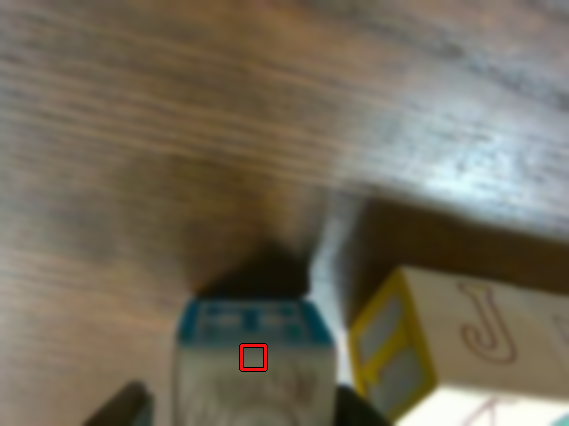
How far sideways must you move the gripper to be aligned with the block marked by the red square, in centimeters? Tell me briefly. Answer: Estimate: 0.3 centimetres to the right.
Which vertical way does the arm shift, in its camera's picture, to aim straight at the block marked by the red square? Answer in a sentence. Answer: The answer is up.
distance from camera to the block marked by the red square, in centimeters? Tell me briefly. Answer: 7.8 centimetres.
